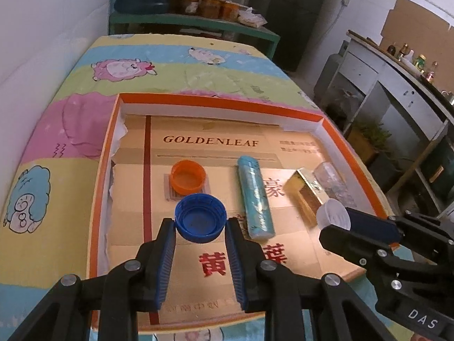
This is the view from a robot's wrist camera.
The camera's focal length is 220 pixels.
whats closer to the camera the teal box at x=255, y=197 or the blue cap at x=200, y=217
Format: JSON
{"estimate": "blue cap"}

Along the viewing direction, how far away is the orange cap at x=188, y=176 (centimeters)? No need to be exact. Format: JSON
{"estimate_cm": 19}

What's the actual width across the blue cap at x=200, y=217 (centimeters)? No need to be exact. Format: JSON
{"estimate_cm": 3}

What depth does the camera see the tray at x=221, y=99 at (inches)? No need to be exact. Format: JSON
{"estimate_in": 10}

